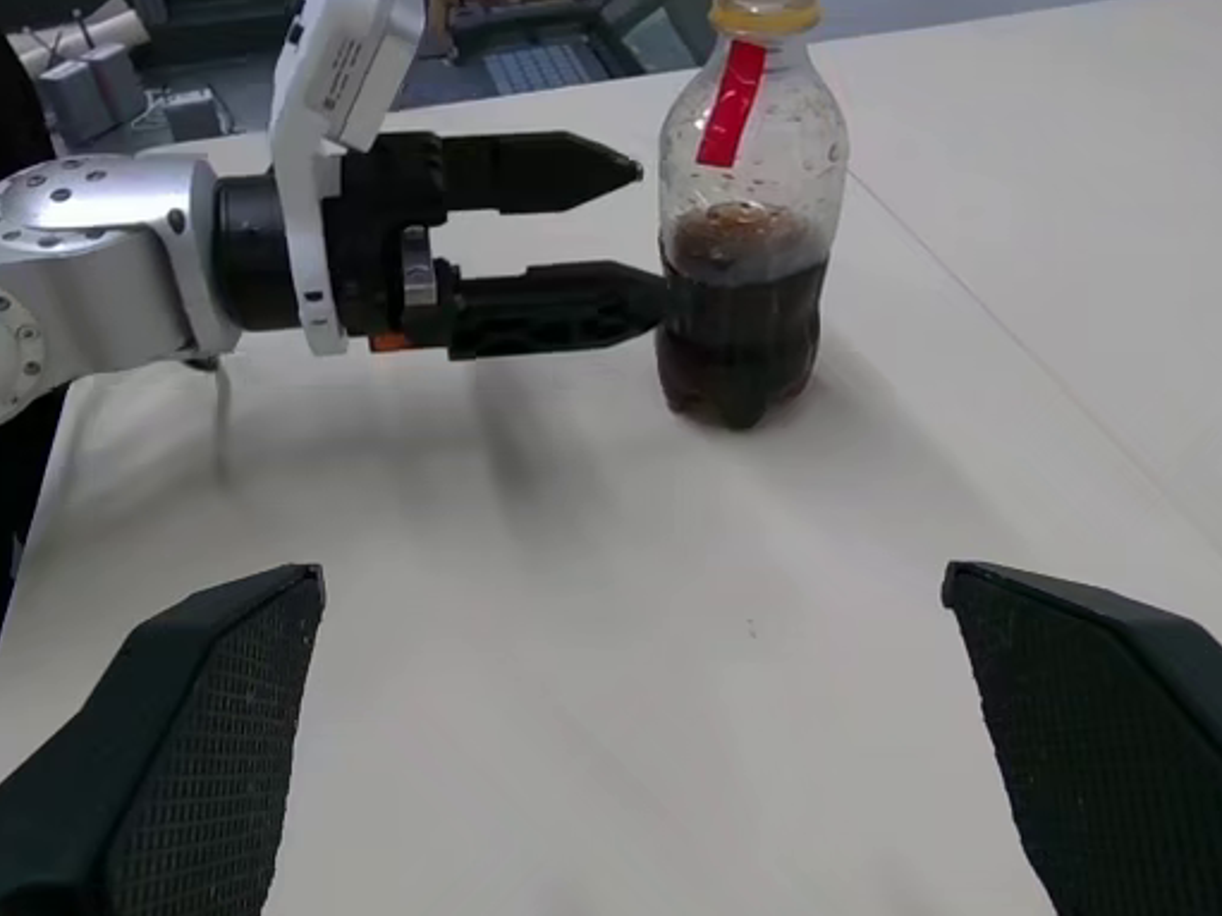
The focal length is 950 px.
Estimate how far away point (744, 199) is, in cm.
30.1
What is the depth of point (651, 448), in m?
0.349
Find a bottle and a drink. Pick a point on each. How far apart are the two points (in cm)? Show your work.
Bottle: at (752, 144), depth ≈ 29.6 cm
Drink: at (735, 338), depth ≈ 32.8 cm
Offset across the image ≈ 5.5 cm
Depth offset = 32.8 - 29.6 = 3.2 cm
Total distance = √(offset across the image² + depth offset²) = √(5.5² + 3.2²) = 6.4 cm
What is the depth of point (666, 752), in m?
0.259
